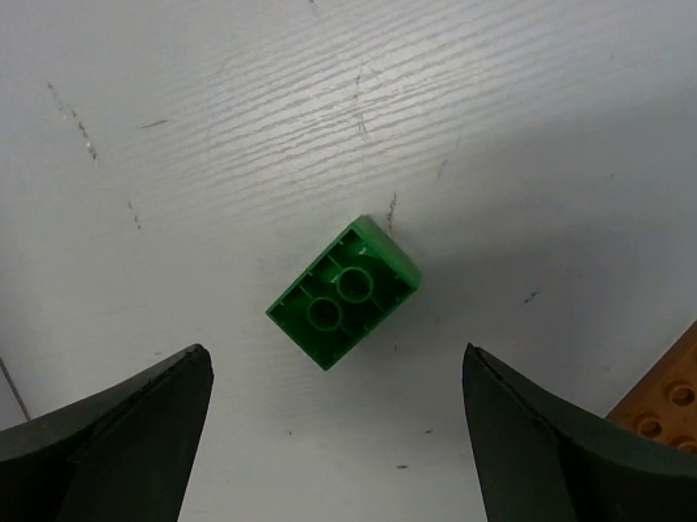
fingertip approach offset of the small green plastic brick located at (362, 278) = 39 mm
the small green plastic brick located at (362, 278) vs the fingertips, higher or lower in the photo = higher
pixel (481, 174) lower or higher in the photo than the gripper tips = higher
